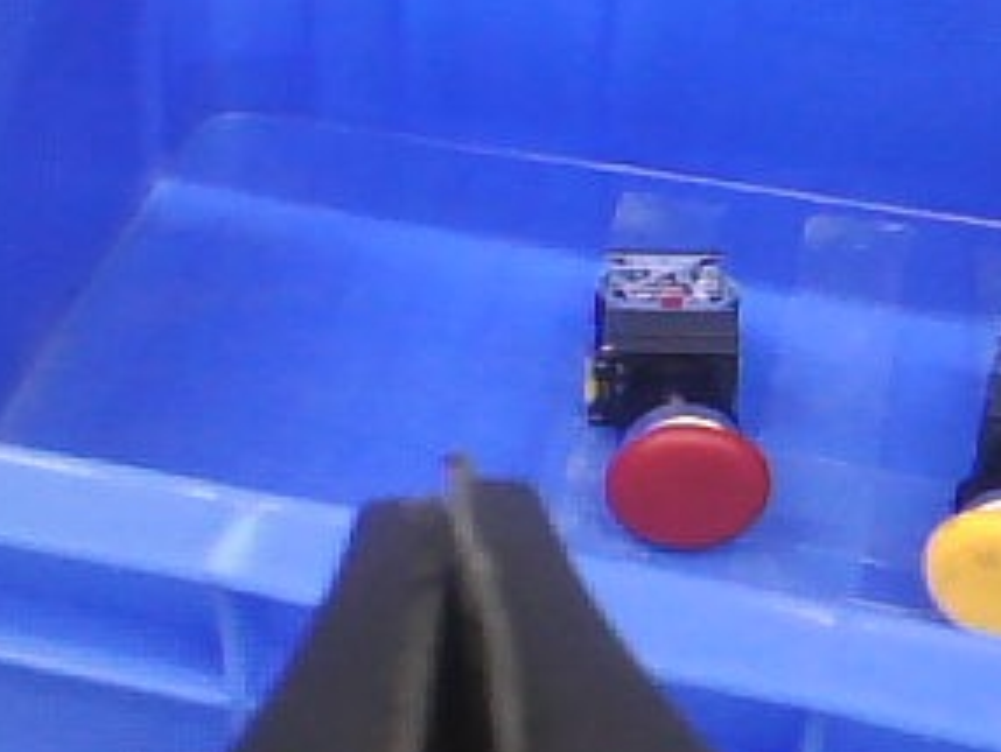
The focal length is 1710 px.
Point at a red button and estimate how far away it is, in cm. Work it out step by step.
Location: (687, 477)
Edge pixels: (626, 439), (746, 525)
Apparent span = sqrt((746 - 626)**2 + (525 - 439)**2) = 148 px
Actual span ~ 3.3 cm
Distance = focal length * actual span / apparent span = 1710 * 3.3 / 148 = 38.1 cm
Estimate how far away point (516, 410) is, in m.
0.427
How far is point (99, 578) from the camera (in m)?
0.208
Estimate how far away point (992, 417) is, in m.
0.383
